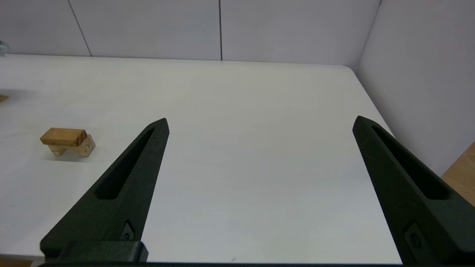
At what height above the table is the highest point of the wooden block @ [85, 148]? 2.7 centimeters
